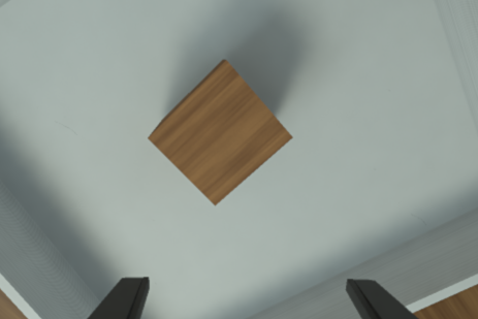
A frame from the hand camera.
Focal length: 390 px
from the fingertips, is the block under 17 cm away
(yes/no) yes
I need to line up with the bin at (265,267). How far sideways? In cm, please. 2.7 cm right
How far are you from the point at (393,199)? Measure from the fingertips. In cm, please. 19.7 cm
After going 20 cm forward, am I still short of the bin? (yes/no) no
